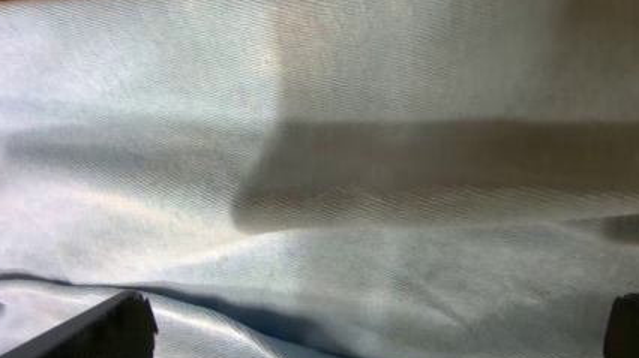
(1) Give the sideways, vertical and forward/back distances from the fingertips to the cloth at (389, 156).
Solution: 0.2 centimetres right, then 1.7 centimetres up, then 3.6 centimetres forward
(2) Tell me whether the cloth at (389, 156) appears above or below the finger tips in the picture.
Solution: above
